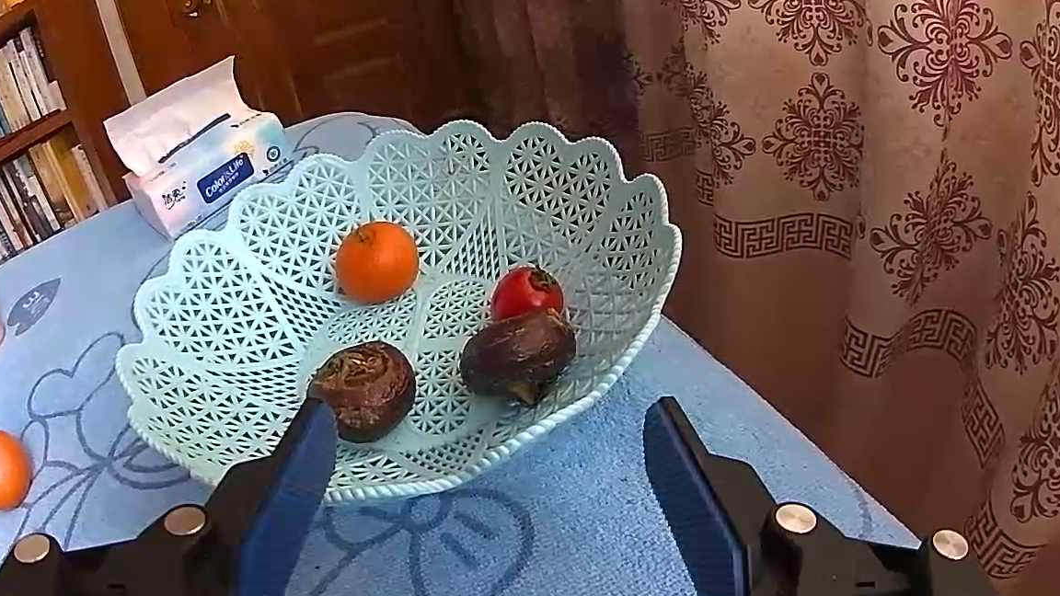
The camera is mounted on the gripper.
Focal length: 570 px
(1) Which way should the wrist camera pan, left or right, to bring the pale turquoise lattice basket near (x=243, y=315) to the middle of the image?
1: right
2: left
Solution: 2
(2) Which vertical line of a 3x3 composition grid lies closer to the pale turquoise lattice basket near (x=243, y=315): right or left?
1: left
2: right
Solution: 1
